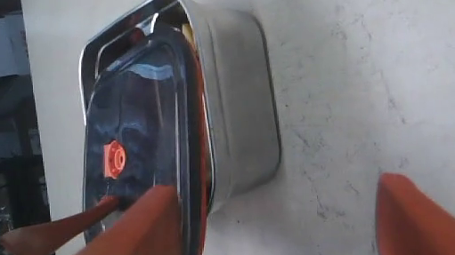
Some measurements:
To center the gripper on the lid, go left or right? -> left
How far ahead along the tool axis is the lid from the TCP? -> about 14.6 cm
